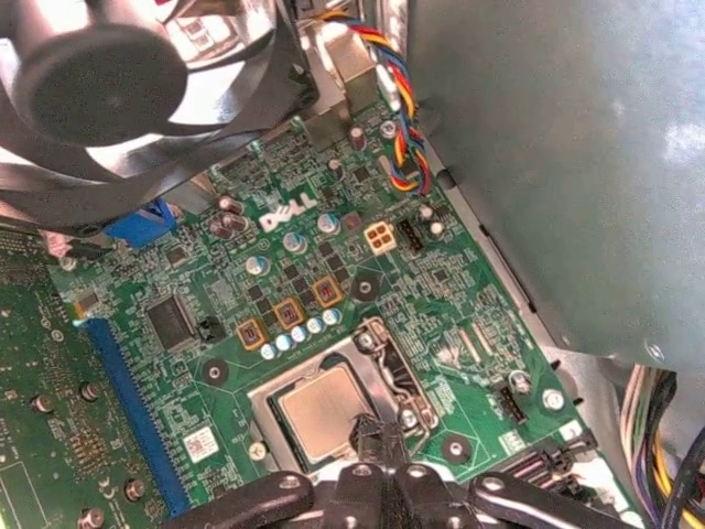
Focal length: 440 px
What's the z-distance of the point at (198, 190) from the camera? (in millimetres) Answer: 181
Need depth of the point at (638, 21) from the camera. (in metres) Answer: 0.065
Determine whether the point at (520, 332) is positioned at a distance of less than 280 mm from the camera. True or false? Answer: true
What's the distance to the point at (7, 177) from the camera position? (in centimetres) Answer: 11.8
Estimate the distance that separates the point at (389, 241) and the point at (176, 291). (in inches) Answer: 3.9
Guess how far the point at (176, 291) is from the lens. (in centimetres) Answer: 19.9
